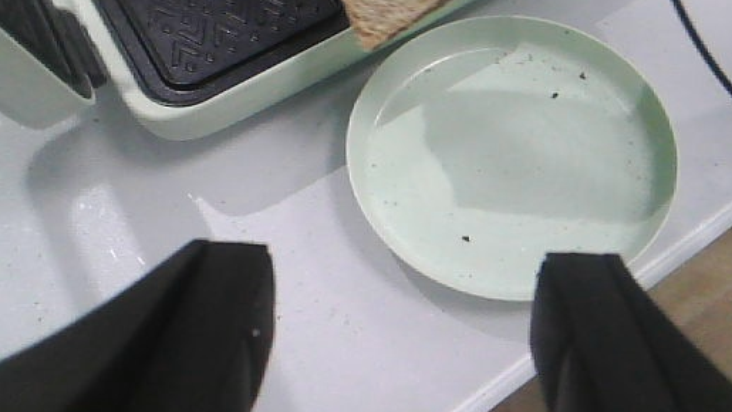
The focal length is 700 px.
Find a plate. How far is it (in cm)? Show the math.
Position in the image: (510, 144)
Opposite edges: (363, 211), (655, 96)
Apparent size = sqrt((655 - 363)**2 + (211 - 96)**2) = 314 px
Real size ~ 18.5 cm
Distance = focal length * real size / apparent size = 700 * 18.5 / 314 = 41.2 cm
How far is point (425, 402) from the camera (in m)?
0.348
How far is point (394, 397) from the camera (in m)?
0.349
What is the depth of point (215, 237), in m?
0.396
